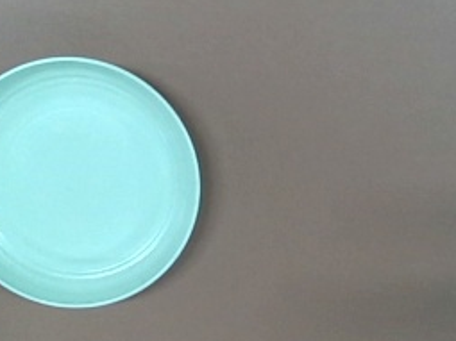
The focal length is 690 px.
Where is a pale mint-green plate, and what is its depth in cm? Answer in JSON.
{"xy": [72, 182], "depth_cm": 55.5}
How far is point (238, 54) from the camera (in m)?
0.540
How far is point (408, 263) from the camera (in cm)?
57.0
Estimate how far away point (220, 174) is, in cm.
55.8
